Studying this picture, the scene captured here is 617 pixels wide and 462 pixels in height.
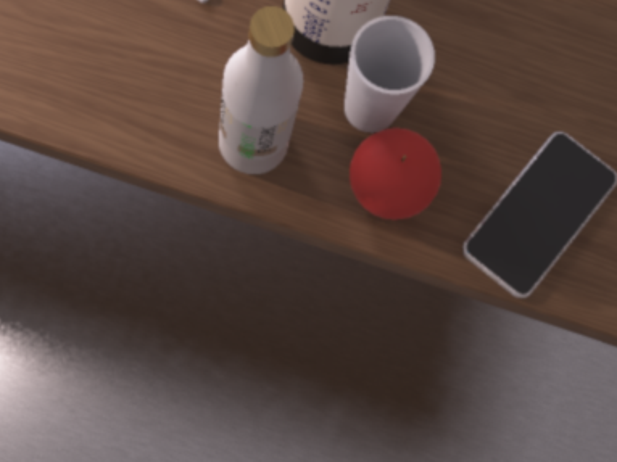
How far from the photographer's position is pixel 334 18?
95.8 centimetres

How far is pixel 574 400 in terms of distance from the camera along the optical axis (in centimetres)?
170.7

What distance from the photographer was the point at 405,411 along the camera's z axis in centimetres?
167.8

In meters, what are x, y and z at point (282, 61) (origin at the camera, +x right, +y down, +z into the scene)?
(-0.018, -0.118, 0.828)

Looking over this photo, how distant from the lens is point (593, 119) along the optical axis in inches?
41.62

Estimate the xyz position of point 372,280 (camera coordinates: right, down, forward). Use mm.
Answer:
(93, 73, 1724)

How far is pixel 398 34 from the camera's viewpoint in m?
0.957

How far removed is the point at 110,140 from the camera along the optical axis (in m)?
1.008

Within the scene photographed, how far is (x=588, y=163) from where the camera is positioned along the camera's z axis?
1.037 meters

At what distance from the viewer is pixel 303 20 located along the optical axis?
3.233ft

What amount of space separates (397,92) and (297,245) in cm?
81.9

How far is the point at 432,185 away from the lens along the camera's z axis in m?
0.966

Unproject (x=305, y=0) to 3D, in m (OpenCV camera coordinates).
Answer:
(-0.003, -0.185, 0.955)
